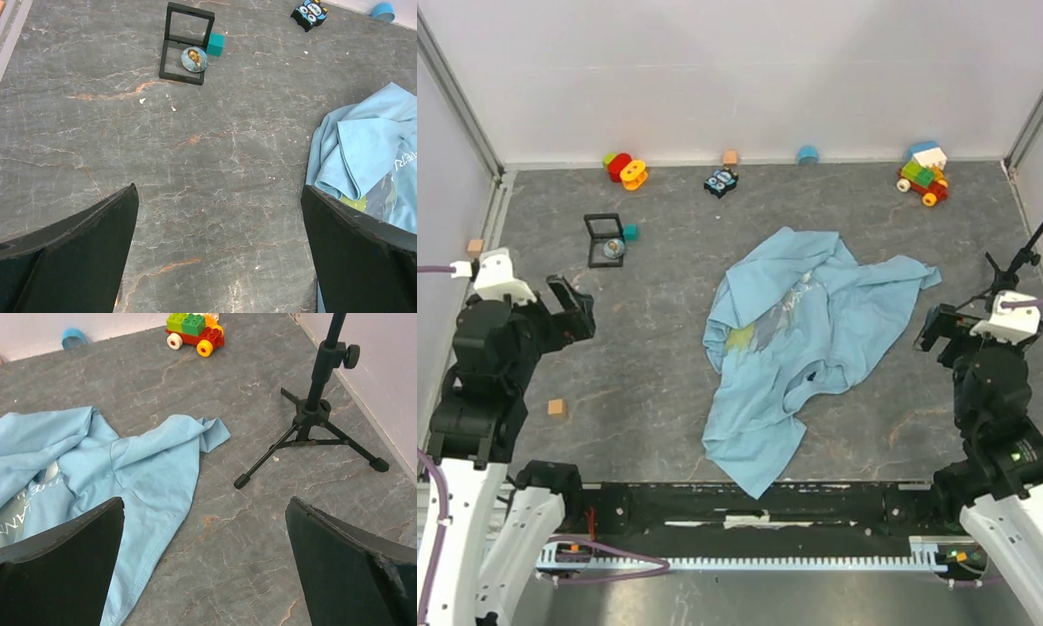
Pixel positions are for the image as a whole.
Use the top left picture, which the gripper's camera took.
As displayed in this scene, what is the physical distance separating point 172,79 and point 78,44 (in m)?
0.147

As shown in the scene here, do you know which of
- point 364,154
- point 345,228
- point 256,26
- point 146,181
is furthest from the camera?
point 256,26

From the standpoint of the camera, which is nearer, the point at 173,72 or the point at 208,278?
the point at 208,278

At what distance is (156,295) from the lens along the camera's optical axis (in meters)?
0.343

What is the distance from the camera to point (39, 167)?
0.364 m

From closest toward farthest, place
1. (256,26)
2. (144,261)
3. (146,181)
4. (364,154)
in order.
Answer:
1. (144,261)
2. (146,181)
3. (364,154)
4. (256,26)

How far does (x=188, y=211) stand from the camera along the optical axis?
15.12 inches

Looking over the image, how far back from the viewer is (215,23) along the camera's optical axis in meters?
0.503

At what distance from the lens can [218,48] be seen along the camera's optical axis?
463 millimetres

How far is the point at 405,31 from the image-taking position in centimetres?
62.2

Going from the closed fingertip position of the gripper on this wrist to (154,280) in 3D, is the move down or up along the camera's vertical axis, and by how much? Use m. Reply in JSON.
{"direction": "down", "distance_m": 0.133}

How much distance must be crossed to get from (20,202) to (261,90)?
1.245 feet

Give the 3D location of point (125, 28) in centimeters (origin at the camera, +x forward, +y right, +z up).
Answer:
(45.8, -13.3, 20.4)

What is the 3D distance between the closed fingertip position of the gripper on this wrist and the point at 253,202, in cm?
26.7

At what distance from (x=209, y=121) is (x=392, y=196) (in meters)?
0.312

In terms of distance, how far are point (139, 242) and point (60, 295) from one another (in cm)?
29.3

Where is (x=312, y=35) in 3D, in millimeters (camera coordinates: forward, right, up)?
(548, 207, 239)

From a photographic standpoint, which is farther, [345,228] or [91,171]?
[91,171]

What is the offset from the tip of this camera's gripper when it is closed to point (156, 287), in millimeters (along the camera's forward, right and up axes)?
(197, -70, -141)

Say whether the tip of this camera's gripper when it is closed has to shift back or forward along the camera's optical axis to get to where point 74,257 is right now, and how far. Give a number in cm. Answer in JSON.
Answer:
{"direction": "back", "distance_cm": 6.3}

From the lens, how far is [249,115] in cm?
45.3

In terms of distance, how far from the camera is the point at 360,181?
40.7cm

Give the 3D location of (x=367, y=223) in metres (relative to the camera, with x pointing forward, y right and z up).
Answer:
(0.090, 0.052, -0.022)

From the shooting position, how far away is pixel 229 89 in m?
0.463

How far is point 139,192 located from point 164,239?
0.229ft

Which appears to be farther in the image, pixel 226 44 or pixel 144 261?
pixel 226 44

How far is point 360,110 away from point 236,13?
0.285 metres
